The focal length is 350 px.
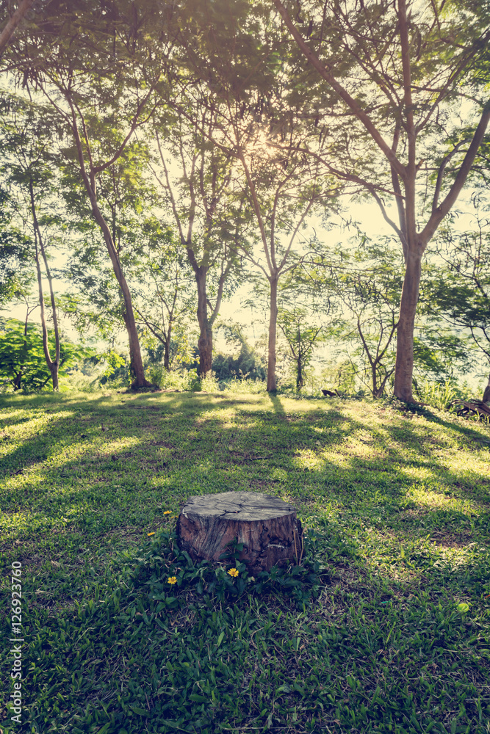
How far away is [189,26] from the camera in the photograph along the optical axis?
738 centimetres

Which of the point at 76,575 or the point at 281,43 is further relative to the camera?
the point at 281,43

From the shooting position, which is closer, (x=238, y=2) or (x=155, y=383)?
(x=238, y=2)

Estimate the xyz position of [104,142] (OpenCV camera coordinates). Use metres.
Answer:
(-5.06, -8.12, 12.64)

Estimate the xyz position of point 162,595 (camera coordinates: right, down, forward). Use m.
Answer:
(-0.56, 1.55, 2.37)

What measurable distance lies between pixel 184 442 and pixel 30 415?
407cm

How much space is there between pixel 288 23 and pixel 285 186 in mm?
5994

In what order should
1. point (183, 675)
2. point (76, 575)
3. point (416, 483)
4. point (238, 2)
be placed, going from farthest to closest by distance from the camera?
point (238, 2) > point (416, 483) > point (76, 575) > point (183, 675)

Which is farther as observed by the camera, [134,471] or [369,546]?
[134,471]

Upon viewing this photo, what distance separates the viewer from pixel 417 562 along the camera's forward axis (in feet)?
9.41

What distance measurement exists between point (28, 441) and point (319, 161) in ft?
30.3

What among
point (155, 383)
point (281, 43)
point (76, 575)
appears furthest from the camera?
point (155, 383)

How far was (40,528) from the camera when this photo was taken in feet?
10.8

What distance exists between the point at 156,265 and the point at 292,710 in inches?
717

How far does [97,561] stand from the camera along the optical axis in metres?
2.86

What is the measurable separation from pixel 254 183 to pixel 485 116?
6.20 meters

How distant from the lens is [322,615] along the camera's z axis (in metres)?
2.34

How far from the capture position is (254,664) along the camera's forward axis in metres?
2.02

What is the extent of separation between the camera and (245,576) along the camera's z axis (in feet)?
8.00

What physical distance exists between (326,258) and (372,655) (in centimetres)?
1266

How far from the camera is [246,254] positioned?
13008 mm

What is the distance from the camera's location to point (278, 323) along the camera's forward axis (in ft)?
75.1

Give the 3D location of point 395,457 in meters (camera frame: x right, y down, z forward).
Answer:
(2.37, 1.43, 5.51)
